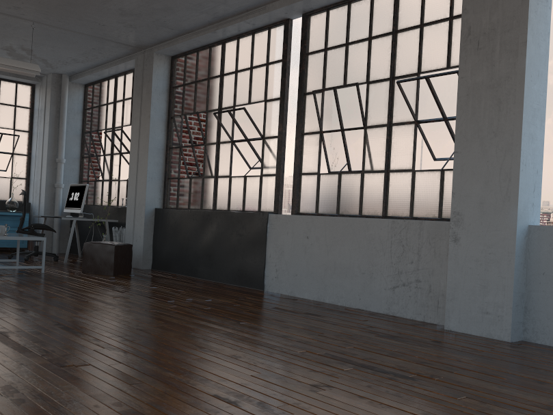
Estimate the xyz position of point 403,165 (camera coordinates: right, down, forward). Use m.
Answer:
(1.20, -0.39, 5.80)

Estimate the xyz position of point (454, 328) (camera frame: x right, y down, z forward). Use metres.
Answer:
(1.43, 0.98, 4.94)

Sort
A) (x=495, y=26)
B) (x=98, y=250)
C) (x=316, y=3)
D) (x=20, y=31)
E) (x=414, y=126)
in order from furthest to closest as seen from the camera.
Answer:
(x=20, y=31)
(x=98, y=250)
(x=316, y=3)
(x=414, y=126)
(x=495, y=26)

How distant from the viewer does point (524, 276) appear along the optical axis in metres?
4.71

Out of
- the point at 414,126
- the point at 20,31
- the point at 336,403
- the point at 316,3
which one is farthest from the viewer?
the point at 20,31

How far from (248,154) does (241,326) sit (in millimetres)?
3621

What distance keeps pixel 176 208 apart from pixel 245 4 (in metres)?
3.08

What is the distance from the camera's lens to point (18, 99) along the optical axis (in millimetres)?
11287

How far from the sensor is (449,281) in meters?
5.00

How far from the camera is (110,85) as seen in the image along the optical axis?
10531 millimetres

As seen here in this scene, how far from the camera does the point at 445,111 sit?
5.43m

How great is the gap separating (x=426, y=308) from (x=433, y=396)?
96.6 inches

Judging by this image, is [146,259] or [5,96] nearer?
[146,259]

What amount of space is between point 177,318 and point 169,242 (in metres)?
3.90

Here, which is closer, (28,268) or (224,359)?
(224,359)

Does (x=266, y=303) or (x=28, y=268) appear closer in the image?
(x=266, y=303)

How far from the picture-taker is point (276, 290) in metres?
6.81

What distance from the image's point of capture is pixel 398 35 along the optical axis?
594 cm

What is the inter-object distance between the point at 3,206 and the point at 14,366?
8848mm

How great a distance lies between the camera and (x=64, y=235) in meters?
11.1

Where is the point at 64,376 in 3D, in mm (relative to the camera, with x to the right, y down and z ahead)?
(-1022, 815, 2868)

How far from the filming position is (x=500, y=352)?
4175 millimetres

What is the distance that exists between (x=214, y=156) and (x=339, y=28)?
2.49 meters
